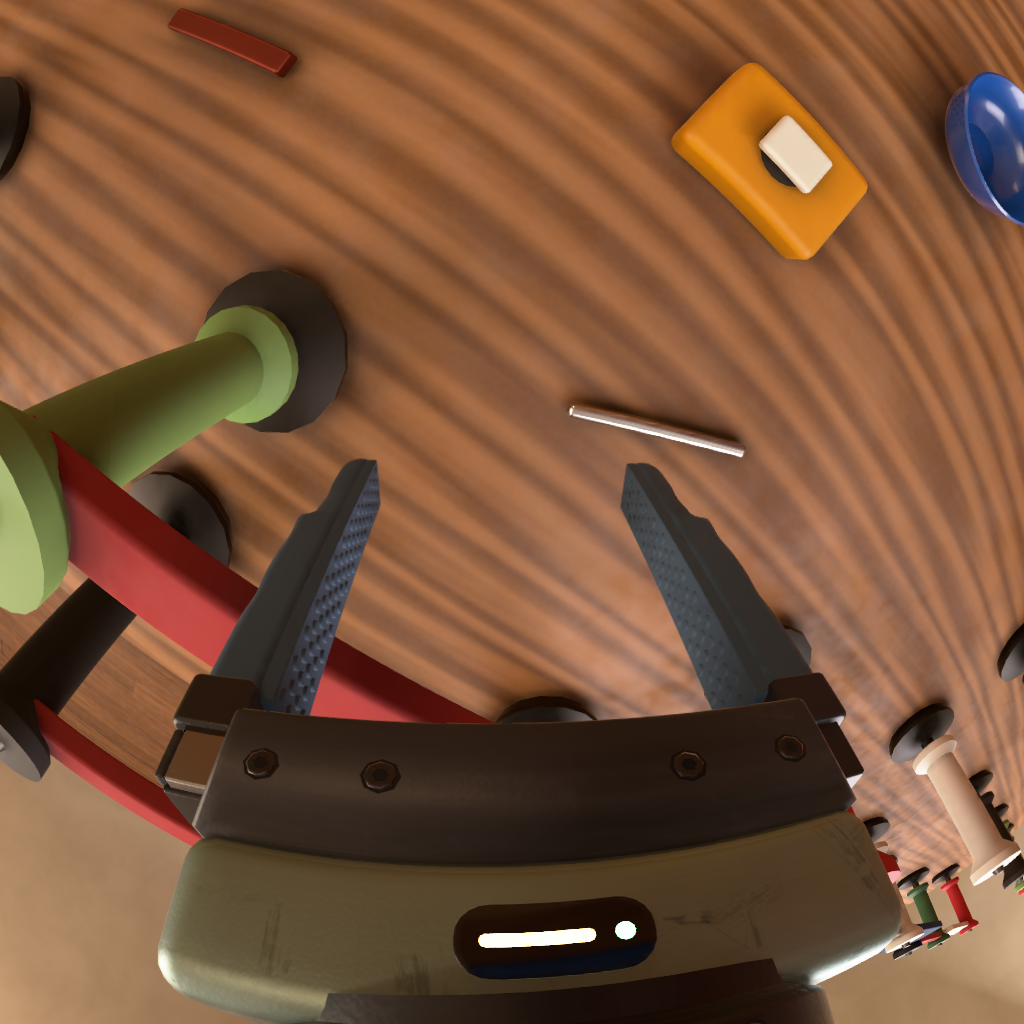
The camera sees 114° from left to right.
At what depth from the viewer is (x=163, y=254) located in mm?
274

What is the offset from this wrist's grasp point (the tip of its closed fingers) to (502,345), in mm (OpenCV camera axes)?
(-3, -95, 143)

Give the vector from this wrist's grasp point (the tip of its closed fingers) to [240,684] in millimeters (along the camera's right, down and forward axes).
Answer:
(-40, 37, -96)

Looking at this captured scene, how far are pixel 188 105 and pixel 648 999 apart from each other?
0.441m

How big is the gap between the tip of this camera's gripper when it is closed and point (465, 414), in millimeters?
175

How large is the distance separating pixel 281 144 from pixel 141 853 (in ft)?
11.652

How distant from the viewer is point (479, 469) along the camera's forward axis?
350mm

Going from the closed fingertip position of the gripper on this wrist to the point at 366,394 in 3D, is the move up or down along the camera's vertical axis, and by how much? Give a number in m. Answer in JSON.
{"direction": "up", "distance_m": 0.069}

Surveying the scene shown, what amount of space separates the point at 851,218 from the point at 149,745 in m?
2.984

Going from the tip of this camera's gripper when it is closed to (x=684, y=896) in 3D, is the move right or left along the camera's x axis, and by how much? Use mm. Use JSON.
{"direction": "right", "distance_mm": 20}

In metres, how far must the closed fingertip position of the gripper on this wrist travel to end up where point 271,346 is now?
0.172

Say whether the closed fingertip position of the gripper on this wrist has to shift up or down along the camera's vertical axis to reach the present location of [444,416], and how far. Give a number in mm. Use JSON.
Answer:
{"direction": "up", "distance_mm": 54}

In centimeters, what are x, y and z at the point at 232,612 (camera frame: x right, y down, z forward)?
(-7.6, 2.7, 12.4)

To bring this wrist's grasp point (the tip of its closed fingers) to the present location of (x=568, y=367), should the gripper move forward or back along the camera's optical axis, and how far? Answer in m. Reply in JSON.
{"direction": "forward", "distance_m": 0.149}

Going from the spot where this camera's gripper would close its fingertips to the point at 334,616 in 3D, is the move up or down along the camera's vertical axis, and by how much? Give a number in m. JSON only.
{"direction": "down", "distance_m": 0.033}

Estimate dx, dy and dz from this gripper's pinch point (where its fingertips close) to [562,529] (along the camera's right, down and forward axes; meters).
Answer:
(0.040, 0.022, 0.202)

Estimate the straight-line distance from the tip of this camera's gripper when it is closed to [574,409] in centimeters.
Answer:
16.6

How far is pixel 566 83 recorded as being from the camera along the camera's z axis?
0.232 meters

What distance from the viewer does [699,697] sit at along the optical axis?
454mm

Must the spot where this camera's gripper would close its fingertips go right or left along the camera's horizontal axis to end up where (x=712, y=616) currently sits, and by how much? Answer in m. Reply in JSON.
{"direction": "right", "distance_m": 0.045}
